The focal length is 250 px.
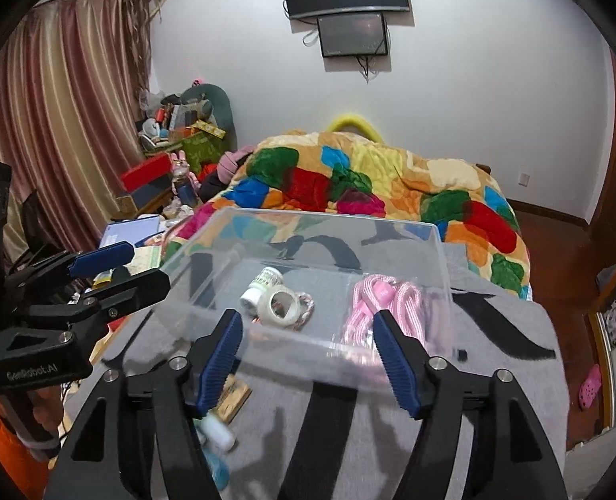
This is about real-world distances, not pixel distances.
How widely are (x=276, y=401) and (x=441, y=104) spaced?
168.1 cm

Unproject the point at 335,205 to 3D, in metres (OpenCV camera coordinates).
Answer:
(0.079, -0.128, 0.694)

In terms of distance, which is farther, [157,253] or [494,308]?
[157,253]

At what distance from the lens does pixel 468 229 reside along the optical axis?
476mm

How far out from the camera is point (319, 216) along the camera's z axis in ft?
0.870

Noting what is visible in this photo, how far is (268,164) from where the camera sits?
2.233ft

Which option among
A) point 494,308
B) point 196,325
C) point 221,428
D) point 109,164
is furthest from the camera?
point 109,164

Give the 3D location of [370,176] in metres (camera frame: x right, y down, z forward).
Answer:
(0.196, -0.232, 0.735)

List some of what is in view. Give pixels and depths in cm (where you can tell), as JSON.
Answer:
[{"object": "white pill bottle", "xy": [259, 286], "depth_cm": 24.7}, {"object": "clear plastic bin", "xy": [438, 244]}, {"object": "small brown card", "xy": [233, 399], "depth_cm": 16.9}]

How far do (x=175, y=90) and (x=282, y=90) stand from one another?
97.5 centimetres

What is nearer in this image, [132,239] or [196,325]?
[196,325]

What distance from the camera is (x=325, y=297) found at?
26.5cm

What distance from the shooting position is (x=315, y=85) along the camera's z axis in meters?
1.349

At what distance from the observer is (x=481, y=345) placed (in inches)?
7.32

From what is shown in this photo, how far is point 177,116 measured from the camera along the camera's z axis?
4.662ft

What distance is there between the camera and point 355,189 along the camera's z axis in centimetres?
70.7

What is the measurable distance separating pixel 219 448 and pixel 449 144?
70.03 inches

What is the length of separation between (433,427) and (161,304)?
21.1 cm
